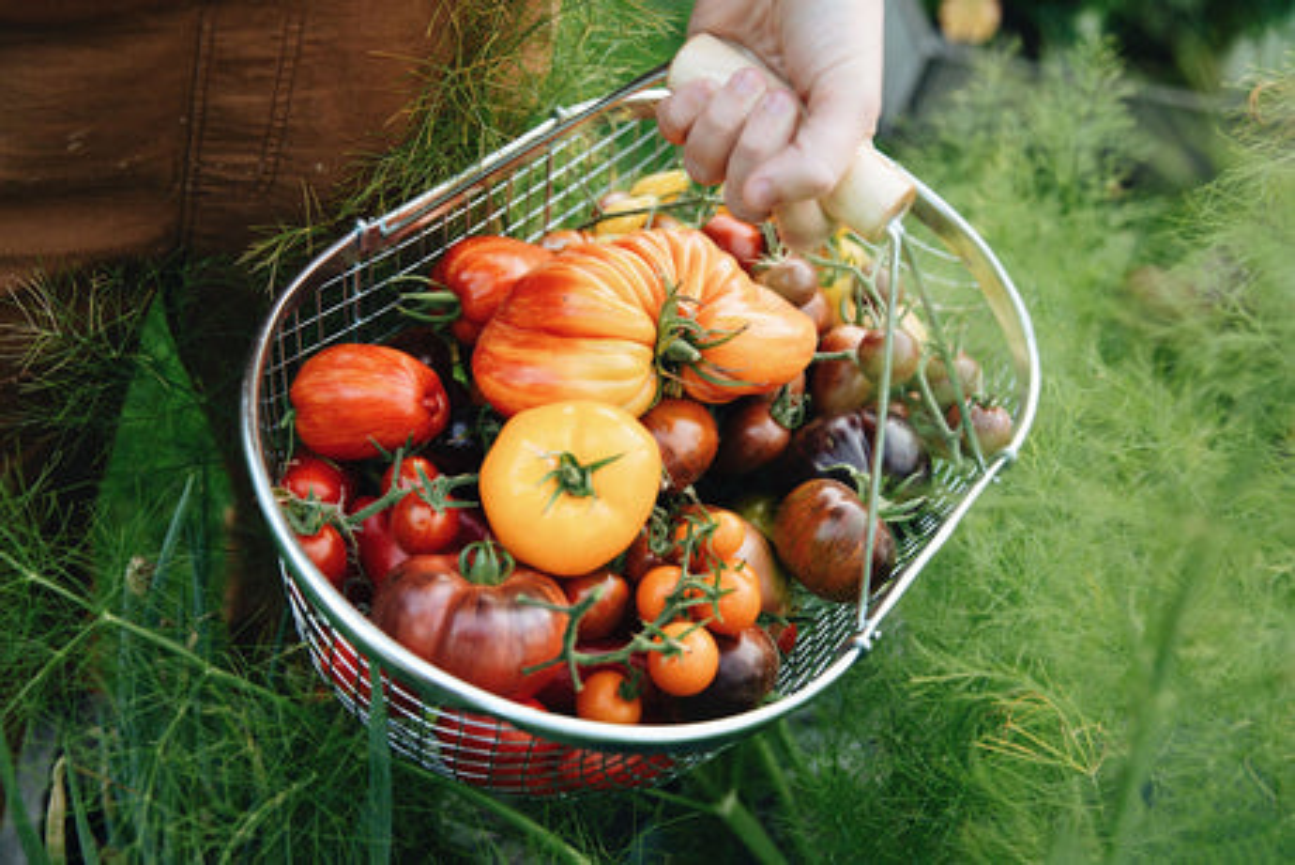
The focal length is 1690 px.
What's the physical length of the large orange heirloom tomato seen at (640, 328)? It comes to about 5.5 inches.
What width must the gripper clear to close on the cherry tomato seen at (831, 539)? Probably around 2.1 inches.
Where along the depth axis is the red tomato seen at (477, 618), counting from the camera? Estimated at 24.7 inches.
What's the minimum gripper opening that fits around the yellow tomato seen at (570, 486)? I'd put it at 2.8 inches.
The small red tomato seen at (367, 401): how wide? About 1.8 inches across.
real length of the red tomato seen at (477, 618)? 2.8 inches.
